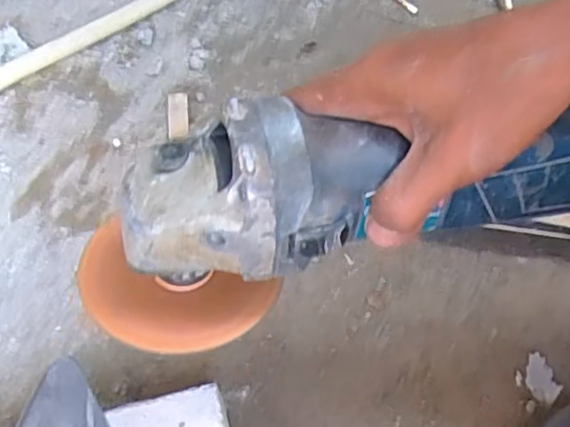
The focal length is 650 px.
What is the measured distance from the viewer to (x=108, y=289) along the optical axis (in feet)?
1.050

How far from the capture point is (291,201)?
0.888 feet

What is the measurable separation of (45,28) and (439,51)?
0.518 m

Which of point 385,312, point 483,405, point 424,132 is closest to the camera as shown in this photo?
point 424,132

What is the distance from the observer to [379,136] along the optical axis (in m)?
0.292

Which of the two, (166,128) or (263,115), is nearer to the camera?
(263,115)

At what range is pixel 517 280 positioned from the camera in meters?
0.541

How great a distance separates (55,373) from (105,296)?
4.1 cm

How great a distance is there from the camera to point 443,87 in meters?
0.265

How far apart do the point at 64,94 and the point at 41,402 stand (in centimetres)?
40.2

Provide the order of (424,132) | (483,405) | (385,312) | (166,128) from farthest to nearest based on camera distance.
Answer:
1. (166,128)
2. (385,312)
3. (483,405)
4. (424,132)

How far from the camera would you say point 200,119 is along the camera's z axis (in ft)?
2.043

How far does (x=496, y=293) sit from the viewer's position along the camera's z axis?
0.534 m

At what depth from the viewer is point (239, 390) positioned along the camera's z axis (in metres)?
0.466

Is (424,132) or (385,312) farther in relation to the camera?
(385,312)

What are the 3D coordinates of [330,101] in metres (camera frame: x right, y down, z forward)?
(0.021, -0.051, 0.296)

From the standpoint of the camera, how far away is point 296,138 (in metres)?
0.280

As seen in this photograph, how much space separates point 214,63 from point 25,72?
179 mm

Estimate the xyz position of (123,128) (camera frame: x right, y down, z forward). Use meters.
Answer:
(-0.149, -0.079, 0.606)

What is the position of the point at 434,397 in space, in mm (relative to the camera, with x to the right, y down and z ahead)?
(108, 133, 465)

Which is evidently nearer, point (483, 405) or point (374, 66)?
point (374, 66)

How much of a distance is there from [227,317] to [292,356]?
17.9cm

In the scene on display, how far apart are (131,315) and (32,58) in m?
0.408
